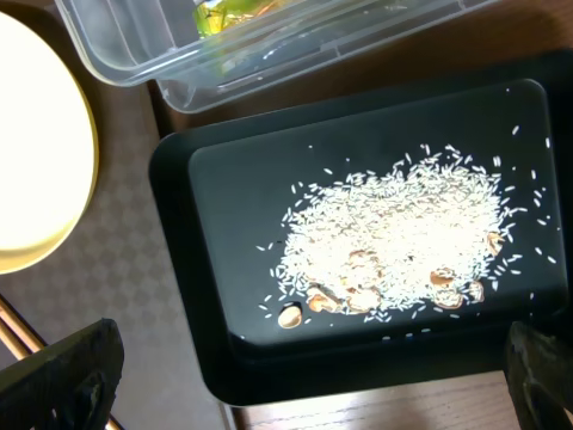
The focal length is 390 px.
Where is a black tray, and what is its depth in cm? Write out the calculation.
Position in the image: (222, 189)
Edge pixels: (369, 93), (429, 379)
Size in pixels = √((429 − 369)² + (379 − 93)²) = 292 px
Physical size ≈ 19.4 cm
Depth = focal length × physical size ÷ size in pixels = 390 × 19.4 ÷ 292 = 25.9 cm
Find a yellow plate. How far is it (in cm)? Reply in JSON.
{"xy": [13, 133], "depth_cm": 27.9}
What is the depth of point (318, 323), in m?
0.29
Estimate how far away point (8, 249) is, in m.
0.29
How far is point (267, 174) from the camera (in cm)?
27.2
